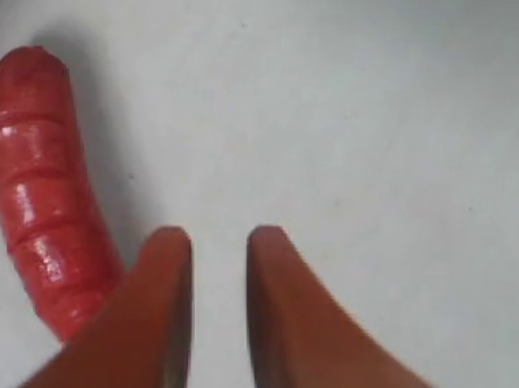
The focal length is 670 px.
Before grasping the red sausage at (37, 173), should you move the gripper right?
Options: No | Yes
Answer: No
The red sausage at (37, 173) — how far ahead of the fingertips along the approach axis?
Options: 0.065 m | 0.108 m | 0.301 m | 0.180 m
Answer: 0.065 m
